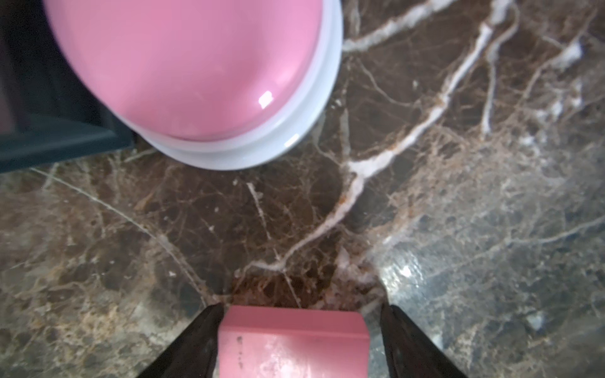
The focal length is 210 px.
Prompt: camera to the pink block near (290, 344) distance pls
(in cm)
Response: 8.3 cm

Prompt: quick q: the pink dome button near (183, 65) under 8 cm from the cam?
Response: yes

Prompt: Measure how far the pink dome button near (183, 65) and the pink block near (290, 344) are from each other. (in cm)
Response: 9.4 cm

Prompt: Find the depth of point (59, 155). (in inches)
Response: 3.4 in

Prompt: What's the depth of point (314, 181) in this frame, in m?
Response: 0.091 m

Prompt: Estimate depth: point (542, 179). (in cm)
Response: 9.0 cm

